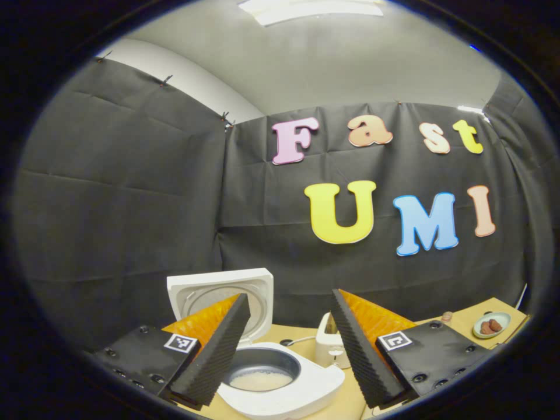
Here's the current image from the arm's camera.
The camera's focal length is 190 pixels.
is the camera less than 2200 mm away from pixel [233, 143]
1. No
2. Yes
2
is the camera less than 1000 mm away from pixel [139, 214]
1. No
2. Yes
2
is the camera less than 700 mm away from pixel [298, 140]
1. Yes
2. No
2
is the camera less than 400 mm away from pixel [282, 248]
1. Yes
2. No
2
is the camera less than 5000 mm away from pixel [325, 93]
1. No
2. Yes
2
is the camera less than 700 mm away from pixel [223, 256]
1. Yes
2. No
2
